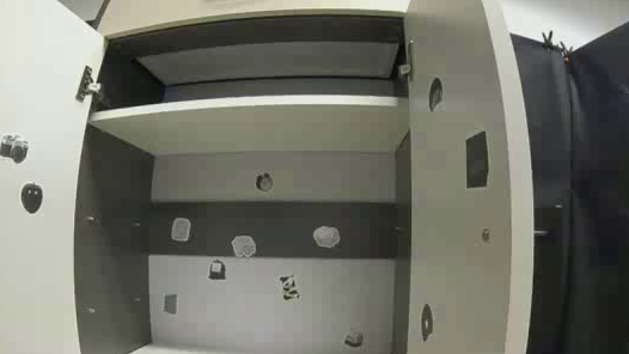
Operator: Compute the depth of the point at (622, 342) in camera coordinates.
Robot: It's 65.5 cm away.
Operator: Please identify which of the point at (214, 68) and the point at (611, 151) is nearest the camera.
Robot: It's the point at (214, 68).
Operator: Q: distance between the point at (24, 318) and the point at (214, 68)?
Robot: My estimate is 57.8 cm.
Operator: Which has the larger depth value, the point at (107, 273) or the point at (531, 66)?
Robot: It's the point at (531, 66).
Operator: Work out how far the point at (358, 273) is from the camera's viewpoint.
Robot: Roughly 71.1 cm.
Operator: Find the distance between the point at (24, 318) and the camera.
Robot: Looks like 32.2 cm.
